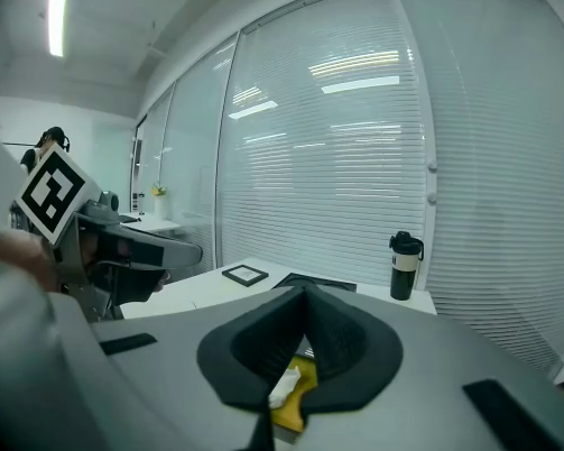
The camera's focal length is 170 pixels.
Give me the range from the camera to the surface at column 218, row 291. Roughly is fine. 21 inches
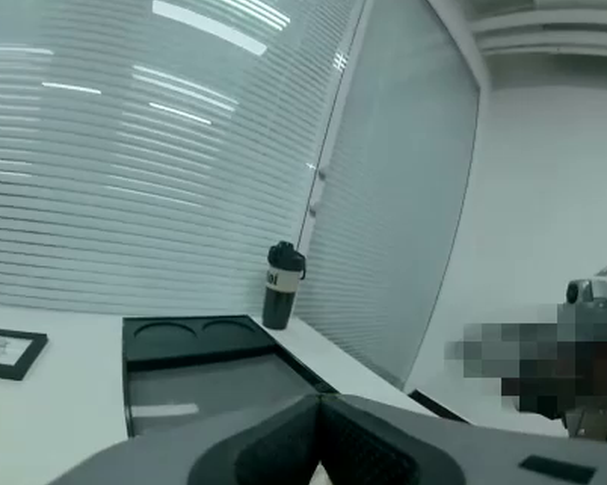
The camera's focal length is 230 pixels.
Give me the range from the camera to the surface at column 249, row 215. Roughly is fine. 22 inches
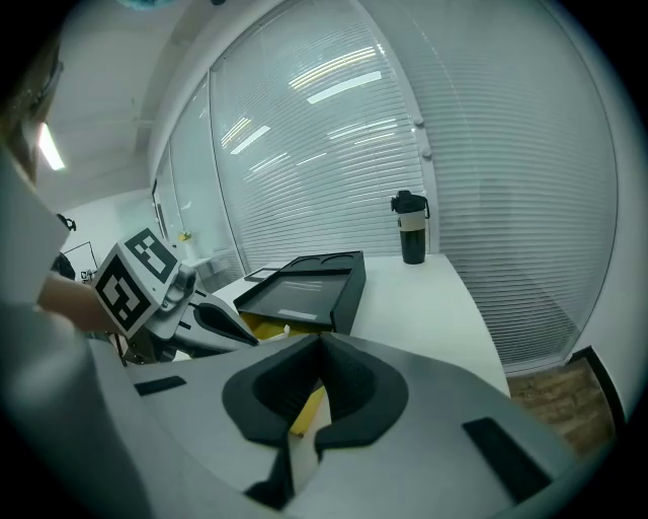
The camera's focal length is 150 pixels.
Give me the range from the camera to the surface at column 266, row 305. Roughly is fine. 10 inches
